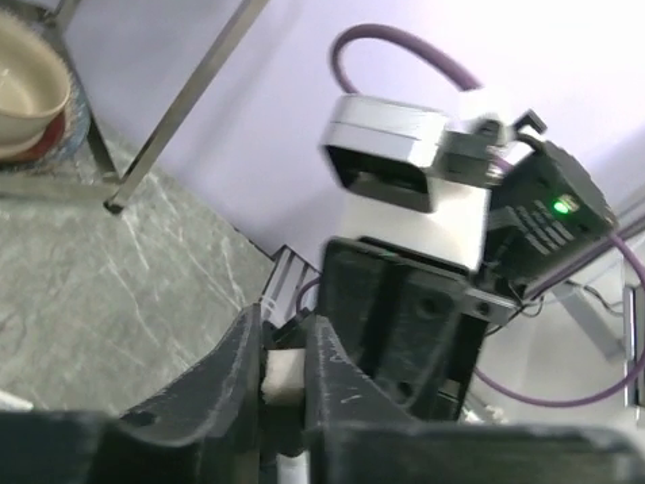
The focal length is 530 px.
<question>More than 0.4m between the camera and point x=118, y=158? Return a boolean.</question>
<answer>true</answer>
<question>More than 1.2m between the camera and point x=548, y=84? Return a boolean.</question>
<answer>false</answer>
<question>More than 0.2m between the camera and point x=107, y=344? Return a boolean.</question>
<answer>true</answer>
